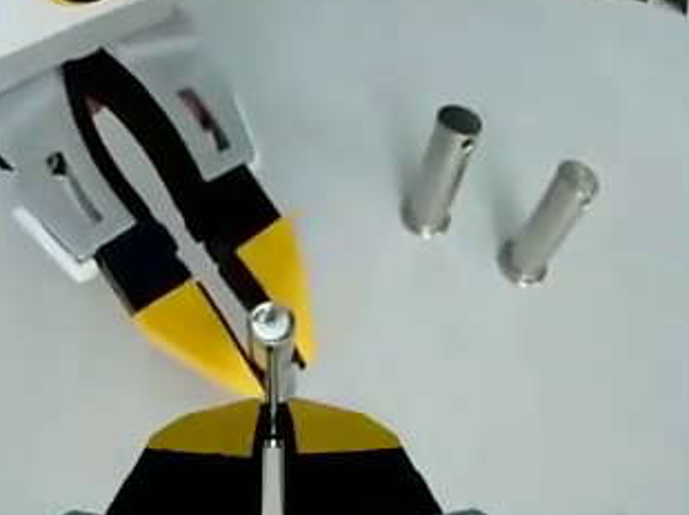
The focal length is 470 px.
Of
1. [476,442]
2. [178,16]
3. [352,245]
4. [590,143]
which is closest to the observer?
[178,16]

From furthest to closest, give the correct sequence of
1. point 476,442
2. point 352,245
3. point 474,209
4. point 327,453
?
point 474,209 → point 352,245 → point 476,442 → point 327,453

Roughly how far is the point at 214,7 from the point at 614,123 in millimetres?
334

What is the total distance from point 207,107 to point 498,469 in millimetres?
175

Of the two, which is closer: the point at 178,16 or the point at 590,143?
the point at 178,16

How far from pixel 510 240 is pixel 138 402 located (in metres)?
0.188

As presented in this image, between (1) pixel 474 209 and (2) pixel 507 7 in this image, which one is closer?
(1) pixel 474 209

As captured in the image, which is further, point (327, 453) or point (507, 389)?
point (507, 389)

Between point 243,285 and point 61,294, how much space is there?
0.342 ft

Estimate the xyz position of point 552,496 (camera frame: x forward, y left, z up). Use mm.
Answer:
(164, -89, -99)

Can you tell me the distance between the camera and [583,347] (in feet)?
0.666

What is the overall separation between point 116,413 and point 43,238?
81 mm

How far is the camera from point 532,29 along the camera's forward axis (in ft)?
1.227

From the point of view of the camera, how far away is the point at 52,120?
0.117 metres

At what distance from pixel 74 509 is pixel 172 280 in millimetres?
102

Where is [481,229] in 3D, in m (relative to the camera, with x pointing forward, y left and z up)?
(0.235, -0.070, 0.013)

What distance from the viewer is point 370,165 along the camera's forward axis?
0.823ft

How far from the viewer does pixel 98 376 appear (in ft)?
0.551

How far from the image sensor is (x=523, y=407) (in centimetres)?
18.5

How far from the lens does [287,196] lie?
9.13 inches

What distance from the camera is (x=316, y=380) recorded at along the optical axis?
0.597 ft

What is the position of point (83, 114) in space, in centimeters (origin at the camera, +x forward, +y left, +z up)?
(12.6, 8.1, 4.4)

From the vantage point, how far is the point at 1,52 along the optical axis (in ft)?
0.292
